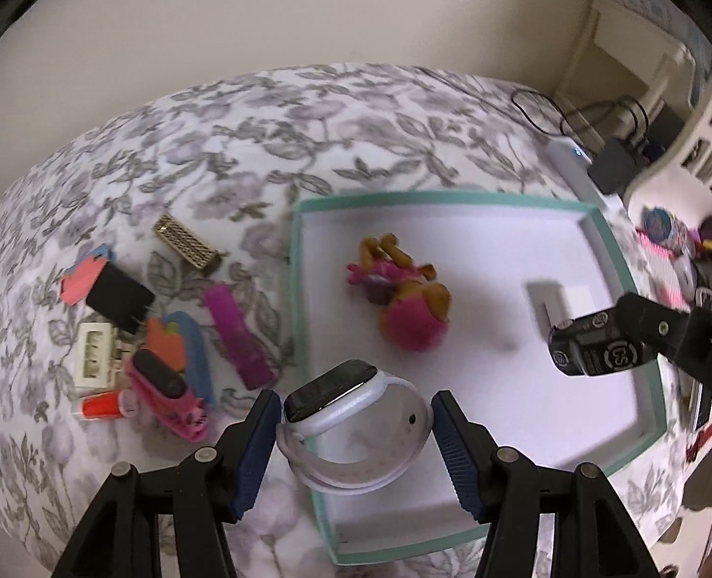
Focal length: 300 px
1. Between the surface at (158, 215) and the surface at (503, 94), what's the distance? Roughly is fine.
0.51 metres
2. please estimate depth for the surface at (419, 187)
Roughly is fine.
0.26 metres
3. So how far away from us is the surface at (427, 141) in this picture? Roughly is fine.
0.29 metres
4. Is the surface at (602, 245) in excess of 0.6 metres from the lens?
no
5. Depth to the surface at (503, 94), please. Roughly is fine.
0.38 metres
